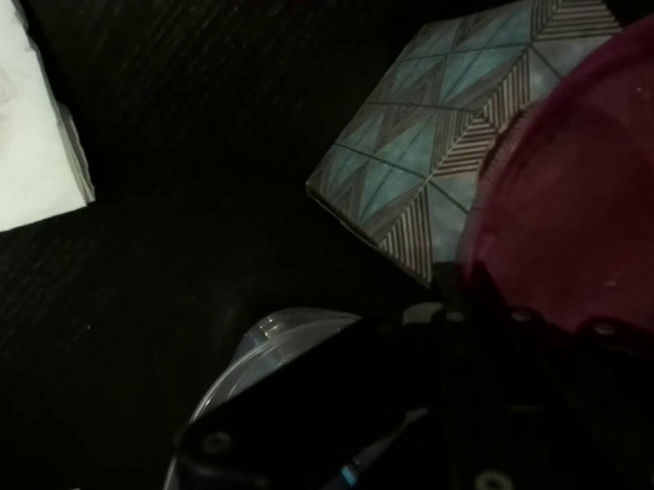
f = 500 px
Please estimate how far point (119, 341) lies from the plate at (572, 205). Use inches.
9.5 inches

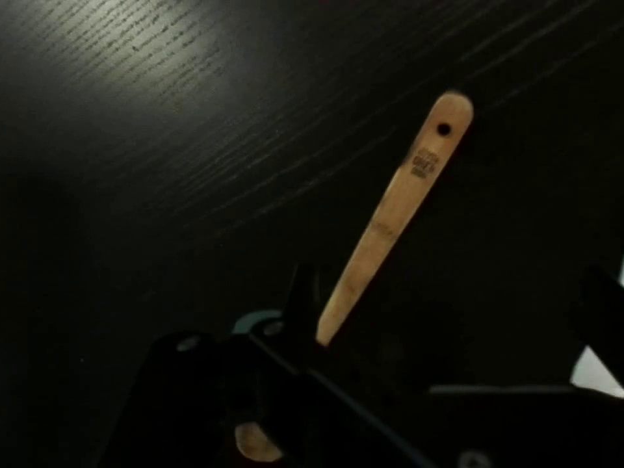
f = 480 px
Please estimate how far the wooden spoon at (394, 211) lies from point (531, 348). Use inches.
5.2 inches

